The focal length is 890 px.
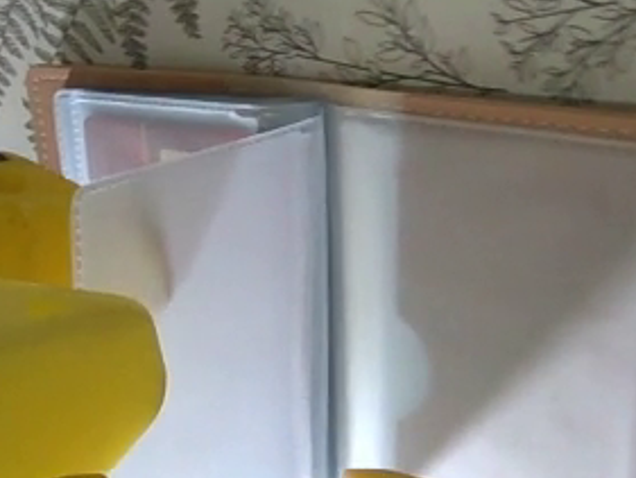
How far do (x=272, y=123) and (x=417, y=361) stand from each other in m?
0.051

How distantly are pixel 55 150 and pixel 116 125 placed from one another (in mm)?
37

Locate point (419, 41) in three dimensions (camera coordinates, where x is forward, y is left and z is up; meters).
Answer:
(0.159, -0.018, 0.035)

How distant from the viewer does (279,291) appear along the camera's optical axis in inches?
6.48

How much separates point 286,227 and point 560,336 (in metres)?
0.050

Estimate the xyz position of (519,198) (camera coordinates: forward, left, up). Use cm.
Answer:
(14.6, -3.2, 0.7)

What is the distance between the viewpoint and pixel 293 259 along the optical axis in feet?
0.541

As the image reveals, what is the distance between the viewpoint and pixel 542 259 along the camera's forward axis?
0.147 metres

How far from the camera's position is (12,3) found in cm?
21.2

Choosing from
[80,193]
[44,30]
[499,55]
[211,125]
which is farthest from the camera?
[44,30]

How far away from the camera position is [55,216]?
13.4 centimetres

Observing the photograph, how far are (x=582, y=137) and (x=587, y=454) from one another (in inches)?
2.05

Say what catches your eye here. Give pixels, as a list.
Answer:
- clear sleeve leaf (211,361)

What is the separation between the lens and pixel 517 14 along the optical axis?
149 mm

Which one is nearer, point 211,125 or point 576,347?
point 576,347

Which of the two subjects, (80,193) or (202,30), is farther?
(202,30)

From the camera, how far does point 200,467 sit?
0.162 m

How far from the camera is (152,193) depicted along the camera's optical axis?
0.138 meters
